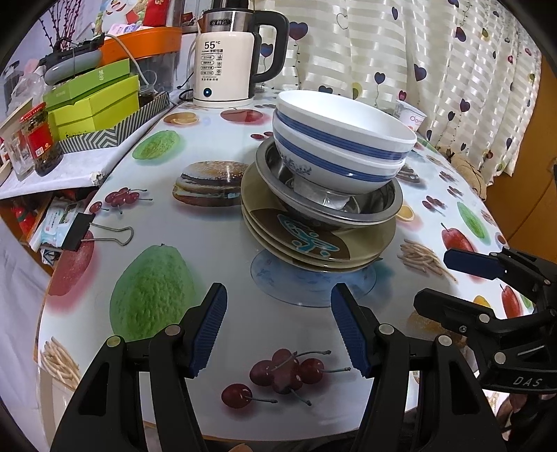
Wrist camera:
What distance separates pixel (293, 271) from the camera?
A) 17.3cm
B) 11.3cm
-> A) 17.3cm
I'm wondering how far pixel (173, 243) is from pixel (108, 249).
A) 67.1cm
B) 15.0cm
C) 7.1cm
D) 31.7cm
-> C) 7.1cm
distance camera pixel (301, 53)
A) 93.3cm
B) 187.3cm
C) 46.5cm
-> C) 46.5cm
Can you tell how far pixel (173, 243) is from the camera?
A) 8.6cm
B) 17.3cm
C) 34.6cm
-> B) 17.3cm
